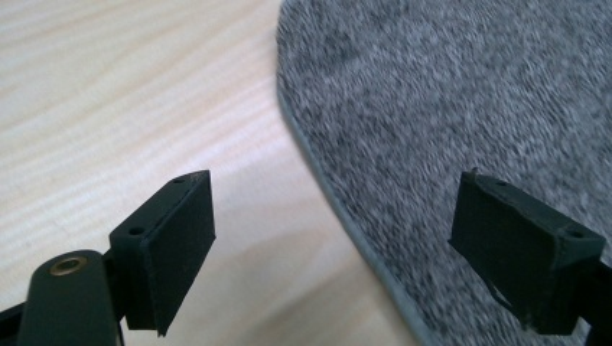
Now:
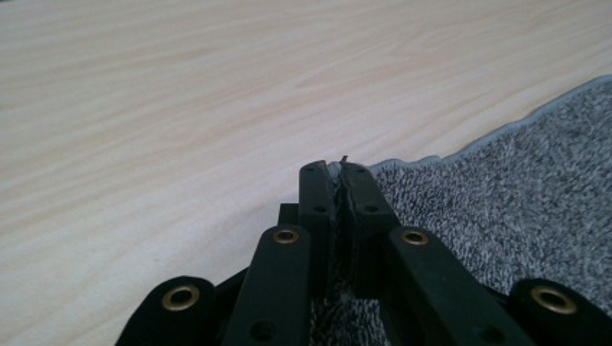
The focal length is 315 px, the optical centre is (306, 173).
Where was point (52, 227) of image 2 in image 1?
[59, 38]
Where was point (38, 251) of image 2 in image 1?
[51, 56]
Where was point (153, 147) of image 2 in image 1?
out of view
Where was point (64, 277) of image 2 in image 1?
[79, 72]
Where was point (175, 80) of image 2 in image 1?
out of view
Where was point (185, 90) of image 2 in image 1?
out of view
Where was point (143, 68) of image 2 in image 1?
out of view
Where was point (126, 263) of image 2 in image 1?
[131, 59]
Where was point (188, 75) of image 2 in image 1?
out of view
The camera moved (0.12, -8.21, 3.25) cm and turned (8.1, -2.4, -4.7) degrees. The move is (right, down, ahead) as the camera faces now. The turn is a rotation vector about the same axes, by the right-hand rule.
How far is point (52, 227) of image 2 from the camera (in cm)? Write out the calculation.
Match in image 1: (59, 38)
Lens distortion: small
With the camera's turn undone = (59, 38) rotated by (-8.1, 2.4, 4.7) degrees = (100, 74)
Shift in y = 74 − 227 = -153 px
Pixels from centre = 74 − 173 = -99 px
Depth = (focal length × move down − pixels from centre × move ahead) / shift = (315 × (-8.21) − (-99) × 3.25) / (-153) = (-2586.15 − (-321.75)) / (-153) = -2264.4 / (-153) = 14.8 cm
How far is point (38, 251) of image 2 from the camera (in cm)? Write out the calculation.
Match in image 1: (51, 56)
Lens distortion: small
With the camera's turn undone = (51, 56) rotated by (-8.1, 2.4, 4.7) degrees = (90, 89)
Shift in y = 89 − 251 = -162 px
Pixels from centre = 89 − 173 = -84 px
Depth = (focal length × move down − pixels from centre × move ahead) / shift = (315 × (-8.21) − (-84) × 3.25) / (-162) = (-2586.15 − (-273)) / (-162) = -2313.15 / (-162) = 14.3 cm
